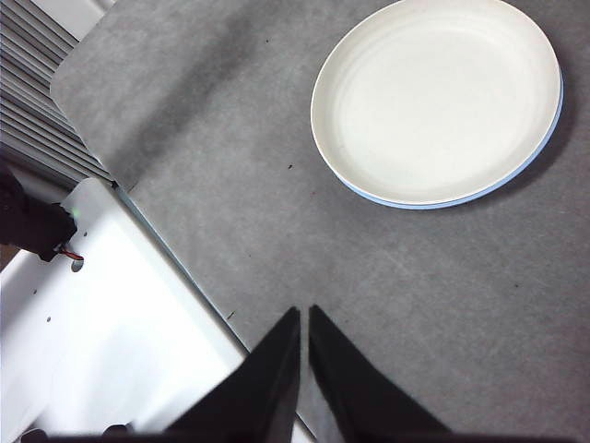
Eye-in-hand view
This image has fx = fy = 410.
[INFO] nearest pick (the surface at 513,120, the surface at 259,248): surface at 513,120
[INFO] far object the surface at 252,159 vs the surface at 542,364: surface at 252,159
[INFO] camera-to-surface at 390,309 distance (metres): 0.33
